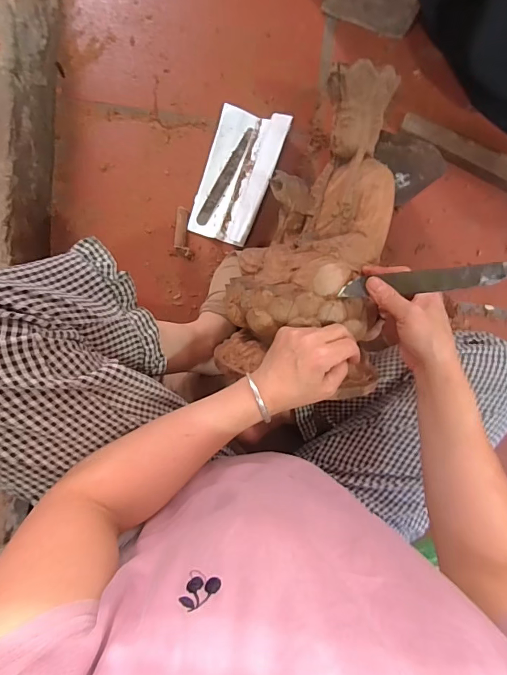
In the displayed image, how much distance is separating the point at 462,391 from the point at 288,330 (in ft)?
0.604

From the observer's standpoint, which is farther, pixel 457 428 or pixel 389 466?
pixel 389 466

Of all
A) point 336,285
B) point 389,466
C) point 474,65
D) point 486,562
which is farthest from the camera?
point 474,65

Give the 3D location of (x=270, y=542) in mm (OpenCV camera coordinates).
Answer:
(11, 126, 250)

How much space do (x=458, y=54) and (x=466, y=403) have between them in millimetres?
515

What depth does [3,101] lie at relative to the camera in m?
0.571

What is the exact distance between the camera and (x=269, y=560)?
239 mm

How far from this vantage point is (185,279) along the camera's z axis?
0.682 m

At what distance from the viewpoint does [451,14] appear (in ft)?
1.821

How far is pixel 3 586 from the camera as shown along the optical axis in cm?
24.1

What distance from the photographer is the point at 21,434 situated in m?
0.338

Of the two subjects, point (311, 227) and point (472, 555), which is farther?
point (311, 227)

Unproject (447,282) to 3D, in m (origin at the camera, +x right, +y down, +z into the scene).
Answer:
(0.205, -0.058, 0.431)

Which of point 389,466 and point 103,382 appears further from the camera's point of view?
point 389,466

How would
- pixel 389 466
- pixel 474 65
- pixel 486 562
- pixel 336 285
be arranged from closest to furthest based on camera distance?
pixel 486 562 < pixel 336 285 < pixel 389 466 < pixel 474 65

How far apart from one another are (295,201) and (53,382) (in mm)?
374

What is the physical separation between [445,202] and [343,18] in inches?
13.33

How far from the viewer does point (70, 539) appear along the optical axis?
10.79 inches

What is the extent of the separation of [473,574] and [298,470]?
0.176 metres

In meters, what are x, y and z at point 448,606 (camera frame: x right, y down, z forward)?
(0.121, 0.167, 0.253)

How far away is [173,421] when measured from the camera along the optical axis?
400 millimetres

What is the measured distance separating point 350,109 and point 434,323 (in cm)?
28.1

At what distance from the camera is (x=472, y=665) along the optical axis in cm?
22.2
